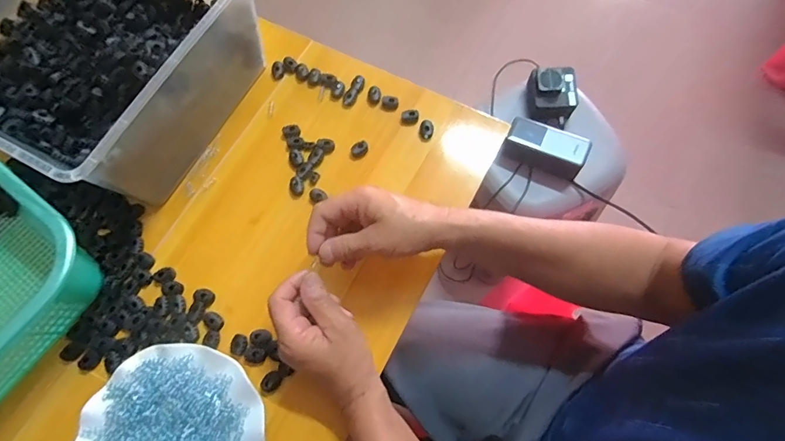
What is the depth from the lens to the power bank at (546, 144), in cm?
71.0
